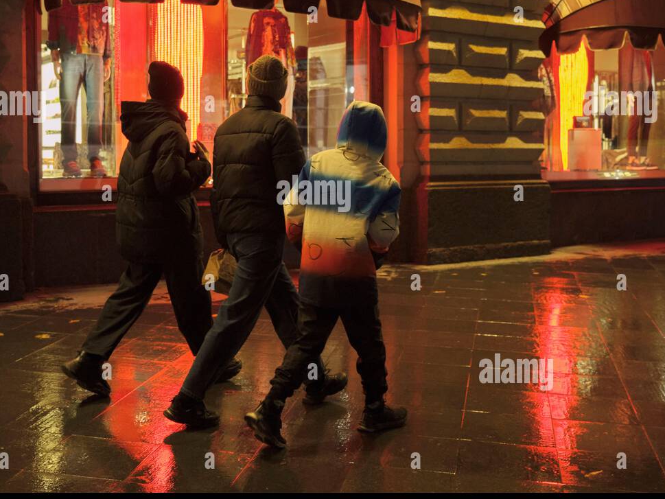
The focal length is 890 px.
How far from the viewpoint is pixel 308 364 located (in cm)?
474

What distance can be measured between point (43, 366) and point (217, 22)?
613cm

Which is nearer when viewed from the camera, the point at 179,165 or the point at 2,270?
the point at 179,165

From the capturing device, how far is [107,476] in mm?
4102

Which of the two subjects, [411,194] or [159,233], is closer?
[159,233]

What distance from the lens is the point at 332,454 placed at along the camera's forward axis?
447 cm

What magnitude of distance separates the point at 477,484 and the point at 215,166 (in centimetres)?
219

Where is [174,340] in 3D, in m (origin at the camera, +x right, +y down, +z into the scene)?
(-1.24, 0.71, 7.04)

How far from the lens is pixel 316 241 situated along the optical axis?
454 cm

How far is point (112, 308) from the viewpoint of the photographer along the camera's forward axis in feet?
17.5

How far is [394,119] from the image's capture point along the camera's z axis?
11681 mm

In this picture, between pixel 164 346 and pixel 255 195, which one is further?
pixel 164 346

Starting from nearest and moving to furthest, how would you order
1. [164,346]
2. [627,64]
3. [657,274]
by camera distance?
[164,346] → [657,274] → [627,64]

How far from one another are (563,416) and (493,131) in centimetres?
740

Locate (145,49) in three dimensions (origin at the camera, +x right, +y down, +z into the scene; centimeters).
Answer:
(-223, -238, 1054)

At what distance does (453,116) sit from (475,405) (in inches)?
269

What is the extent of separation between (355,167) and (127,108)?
161cm

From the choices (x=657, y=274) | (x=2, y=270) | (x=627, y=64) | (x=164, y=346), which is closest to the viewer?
(x=164, y=346)

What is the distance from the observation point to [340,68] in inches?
467

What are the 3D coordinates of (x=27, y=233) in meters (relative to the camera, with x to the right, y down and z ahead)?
(-3.09, -0.16, 9.01)

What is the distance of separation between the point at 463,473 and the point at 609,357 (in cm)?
276

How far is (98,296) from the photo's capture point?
351 inches

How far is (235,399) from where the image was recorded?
17.8ft
